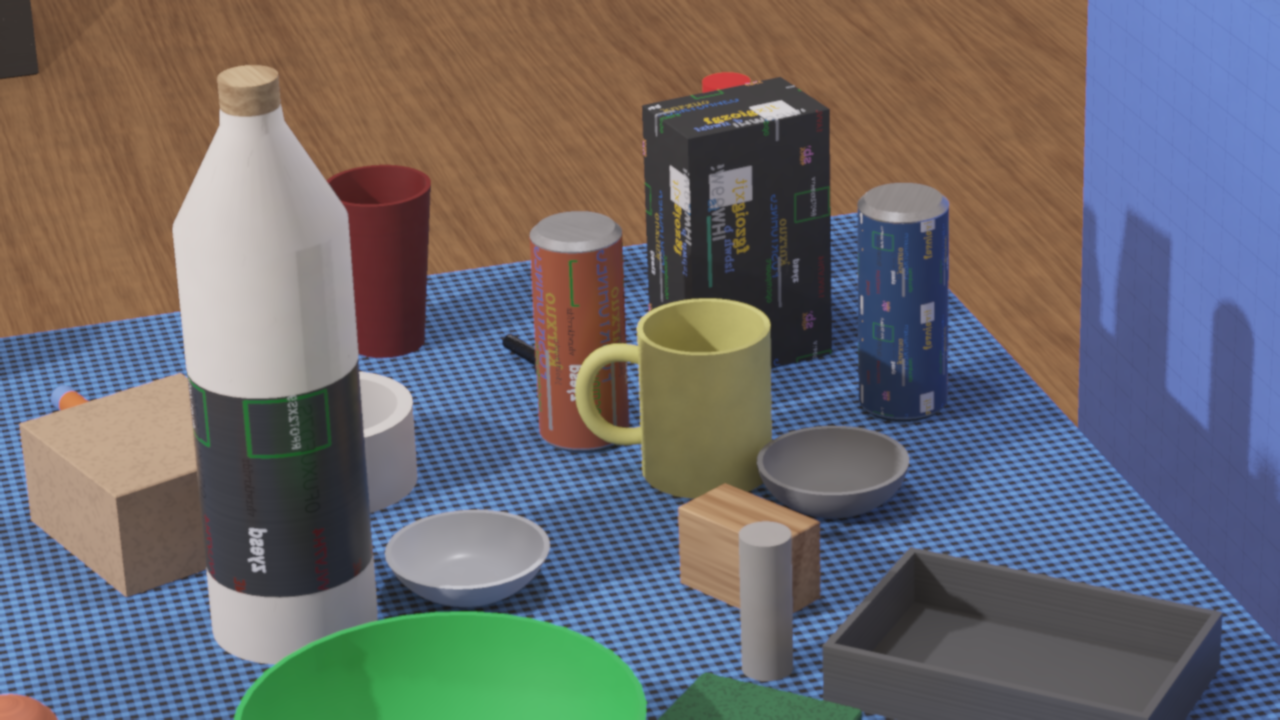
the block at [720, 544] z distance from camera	1.82 meters
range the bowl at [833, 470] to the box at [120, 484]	0.41 meters
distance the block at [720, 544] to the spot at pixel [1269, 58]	0.49 meters
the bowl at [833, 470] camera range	1.95 meters
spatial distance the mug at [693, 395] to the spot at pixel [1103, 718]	0.35 meters
